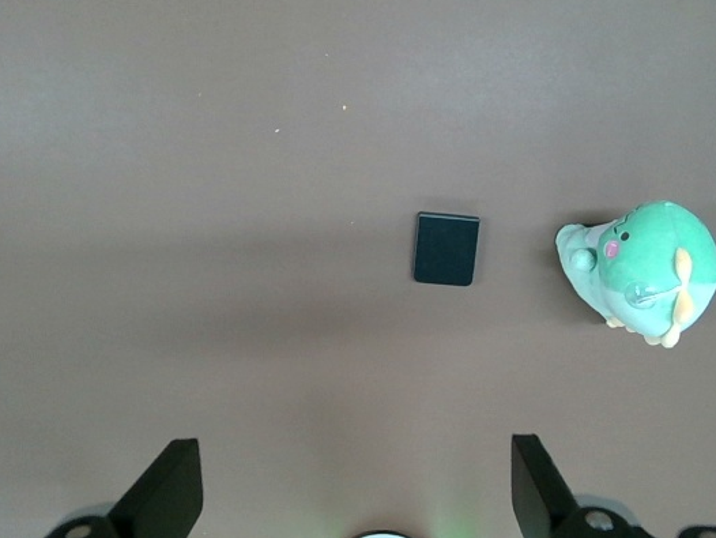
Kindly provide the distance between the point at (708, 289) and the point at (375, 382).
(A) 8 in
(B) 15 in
(B) 15 in
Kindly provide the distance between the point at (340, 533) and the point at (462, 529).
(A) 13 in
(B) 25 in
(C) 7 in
(C) 7 in
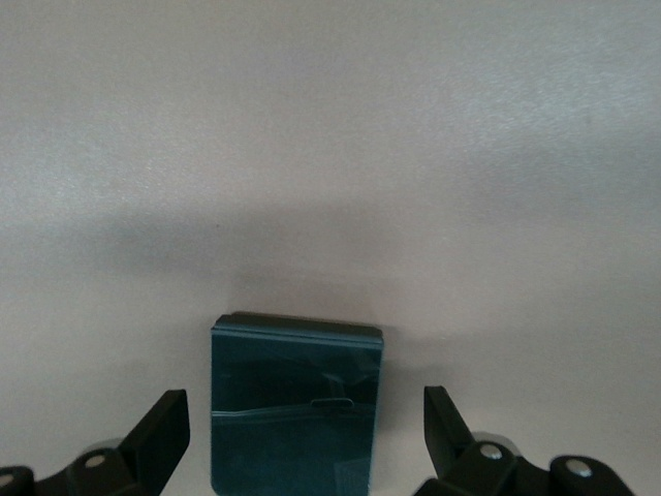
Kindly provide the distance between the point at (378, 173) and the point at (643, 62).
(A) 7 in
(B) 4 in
(B) 4 in
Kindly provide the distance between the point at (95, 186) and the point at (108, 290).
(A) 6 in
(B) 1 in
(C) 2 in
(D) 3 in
(C) 2 in
